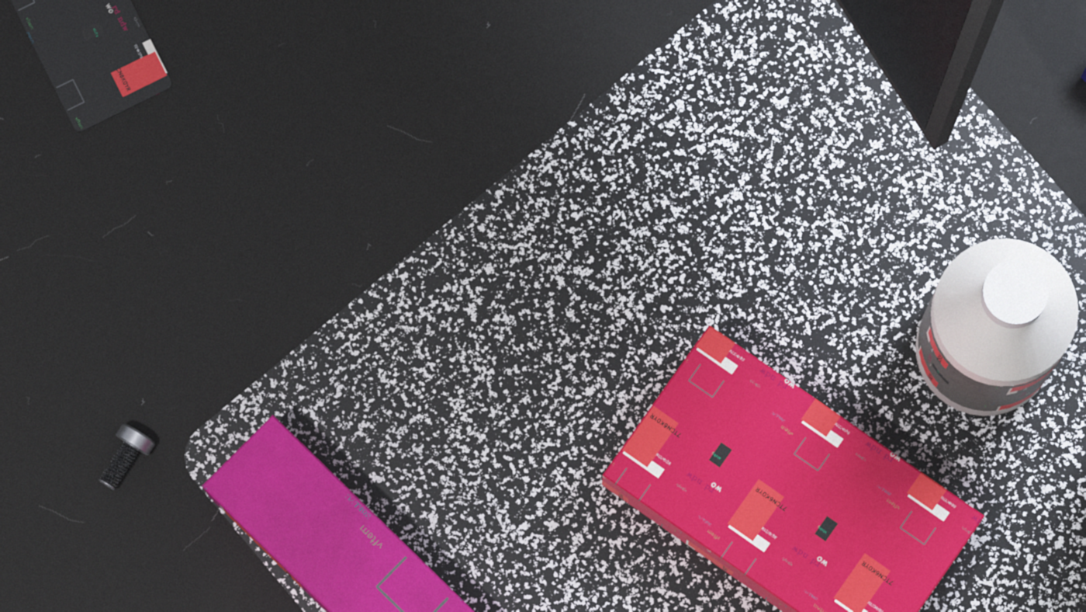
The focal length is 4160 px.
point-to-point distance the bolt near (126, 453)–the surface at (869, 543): 0.37 meters
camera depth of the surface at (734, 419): 2.02 meters
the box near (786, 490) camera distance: 2.01 meters
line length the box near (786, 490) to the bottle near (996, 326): 0.15 meters
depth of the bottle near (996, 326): 1.93 meters
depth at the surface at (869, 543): 2.01 meters
